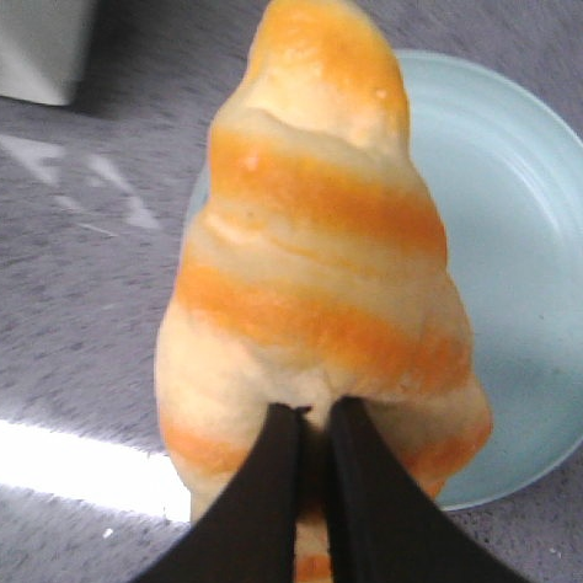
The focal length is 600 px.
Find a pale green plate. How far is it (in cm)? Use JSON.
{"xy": [551, 297], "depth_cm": 29.4}
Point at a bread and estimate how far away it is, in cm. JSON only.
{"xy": [317, 263], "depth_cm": 10.9}
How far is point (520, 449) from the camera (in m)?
0.274
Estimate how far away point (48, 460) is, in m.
0.266
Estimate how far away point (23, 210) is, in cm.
27.9
